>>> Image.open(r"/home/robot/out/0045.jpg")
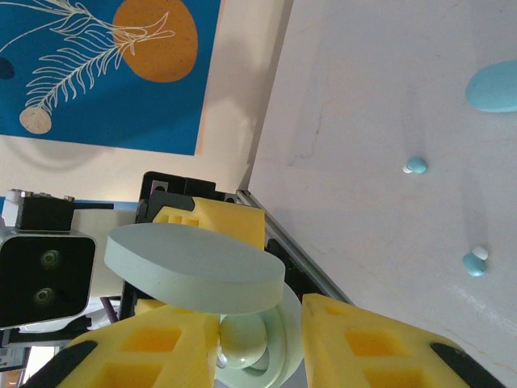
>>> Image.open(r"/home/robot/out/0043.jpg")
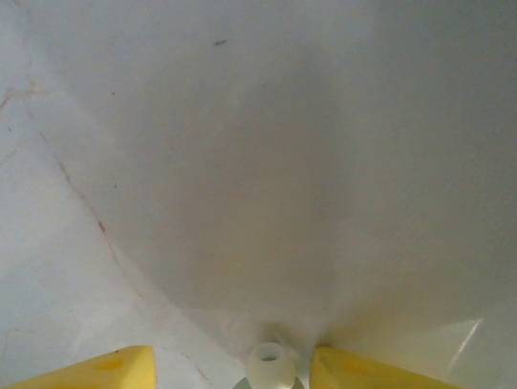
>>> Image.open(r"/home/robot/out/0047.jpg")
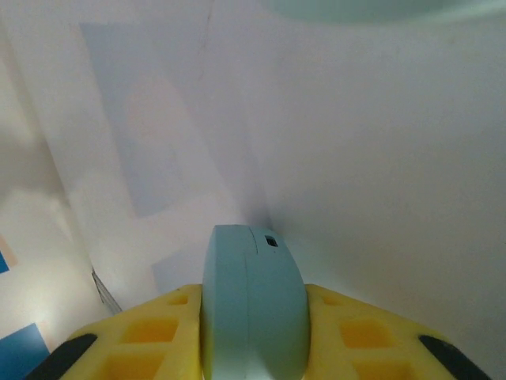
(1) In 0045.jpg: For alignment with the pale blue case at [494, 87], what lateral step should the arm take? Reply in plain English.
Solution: Centering the tool tip on the pale blue case at [494, 87] calls for a sideways translation of 20.2 cm to the right.
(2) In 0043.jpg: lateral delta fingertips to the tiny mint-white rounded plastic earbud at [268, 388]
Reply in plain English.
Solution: Compared with the fingertips, the tiny mint-white rounded plastic earbud at [268, 388] sits off to the side by 0.8 cm to the right.
